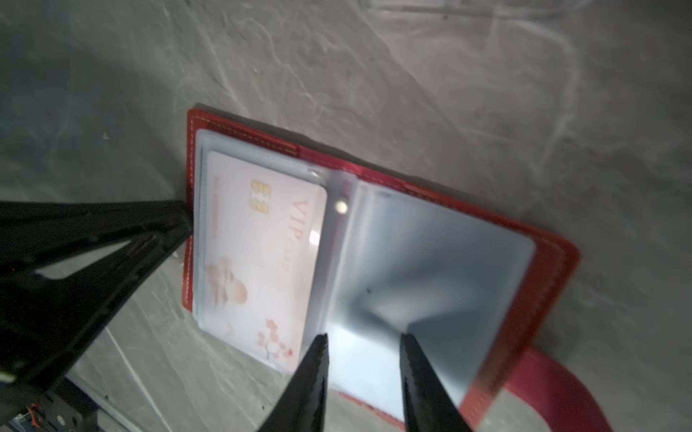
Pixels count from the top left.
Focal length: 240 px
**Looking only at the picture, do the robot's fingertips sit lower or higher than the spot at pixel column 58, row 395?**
In the picture, the robot's fingertips appear higher than the spot at pixel column 58, row 395.

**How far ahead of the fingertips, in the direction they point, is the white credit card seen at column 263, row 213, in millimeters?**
34 millimeters.

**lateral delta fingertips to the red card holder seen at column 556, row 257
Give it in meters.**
It comes to 0.065 meters right.

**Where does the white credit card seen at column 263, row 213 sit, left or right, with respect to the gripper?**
left

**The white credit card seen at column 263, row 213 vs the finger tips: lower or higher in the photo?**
The white credit card seen at column 263, row 213 is higher in the photo.

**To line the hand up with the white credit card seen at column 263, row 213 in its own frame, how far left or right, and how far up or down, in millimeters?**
It's 42 millimeters left and 37 millimeters up in the gripper's frame.

